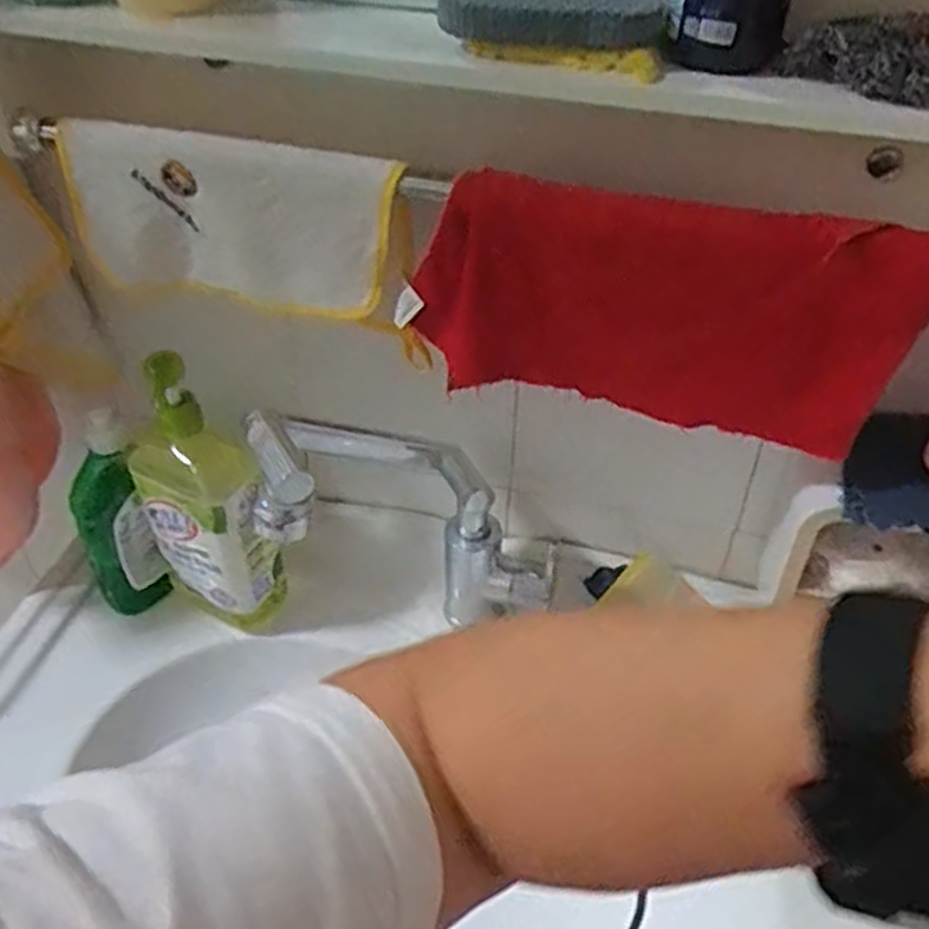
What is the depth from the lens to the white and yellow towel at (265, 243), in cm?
60.4
